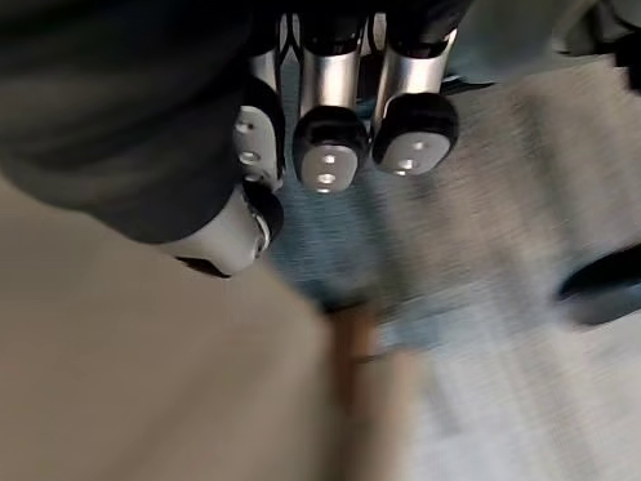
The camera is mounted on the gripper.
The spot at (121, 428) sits 16.1 centimetres from the camera.
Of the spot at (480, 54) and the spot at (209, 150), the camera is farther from the spot at (480, 54).
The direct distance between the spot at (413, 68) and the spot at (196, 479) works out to 18.9 centimetres.
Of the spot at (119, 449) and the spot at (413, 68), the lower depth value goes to the spot at (413, 68).
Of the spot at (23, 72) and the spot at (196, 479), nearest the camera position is the spot at (23, 72).
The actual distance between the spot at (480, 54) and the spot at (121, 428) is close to 27.7 centimetres.
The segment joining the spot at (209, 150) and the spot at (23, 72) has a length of 2.9 centimetres.
